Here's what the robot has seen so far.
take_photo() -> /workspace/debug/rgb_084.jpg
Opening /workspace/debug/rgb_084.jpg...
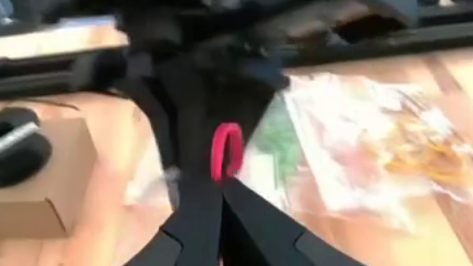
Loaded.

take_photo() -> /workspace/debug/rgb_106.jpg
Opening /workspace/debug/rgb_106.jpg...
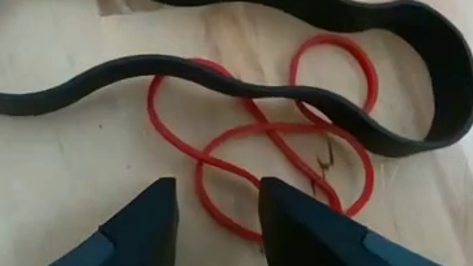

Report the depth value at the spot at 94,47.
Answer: Roughly 10.9 centimeters.
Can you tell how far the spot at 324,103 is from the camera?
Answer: Roughly 11.7 centimeters.
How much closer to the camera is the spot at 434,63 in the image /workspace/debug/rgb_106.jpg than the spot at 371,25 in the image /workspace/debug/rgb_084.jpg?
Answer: 2.3 centimeters.
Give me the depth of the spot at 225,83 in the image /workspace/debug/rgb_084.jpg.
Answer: Roughly 18.3 centimeters.
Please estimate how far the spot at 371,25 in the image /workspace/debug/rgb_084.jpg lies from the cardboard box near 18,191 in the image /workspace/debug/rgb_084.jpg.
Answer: Roughly 29.3 centimeters.
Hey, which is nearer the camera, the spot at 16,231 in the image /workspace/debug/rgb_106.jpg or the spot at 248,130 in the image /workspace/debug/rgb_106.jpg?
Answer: The spot at 16,231 in the image /workspace/debug/rgb_106.jpg.
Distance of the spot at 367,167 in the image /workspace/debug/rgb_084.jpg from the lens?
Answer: Roughly 37.0 centimeters.
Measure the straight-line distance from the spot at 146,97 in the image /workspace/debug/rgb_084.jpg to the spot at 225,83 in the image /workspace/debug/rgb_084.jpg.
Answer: Roughly 3.9 centimeters.
